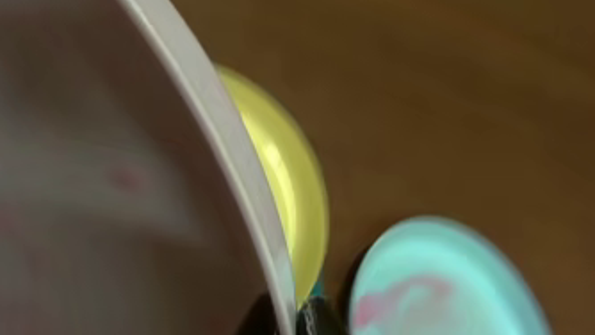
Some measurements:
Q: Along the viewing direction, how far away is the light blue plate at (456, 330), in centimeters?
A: ~43.9 cm
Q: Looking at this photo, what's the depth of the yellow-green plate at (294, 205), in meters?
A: ~0.386 m
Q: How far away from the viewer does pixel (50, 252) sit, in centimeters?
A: ~12.7 cm
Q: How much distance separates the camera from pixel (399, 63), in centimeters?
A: ~56.7 cm
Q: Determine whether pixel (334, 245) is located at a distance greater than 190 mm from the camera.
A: yes
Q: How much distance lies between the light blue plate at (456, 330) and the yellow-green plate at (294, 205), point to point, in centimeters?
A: ~16.1 cm
